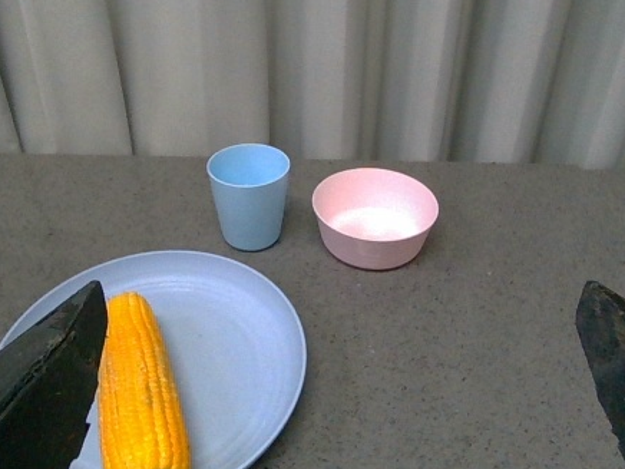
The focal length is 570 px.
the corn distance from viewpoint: 337 mm
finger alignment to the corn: 93 mm left; 230 mm down
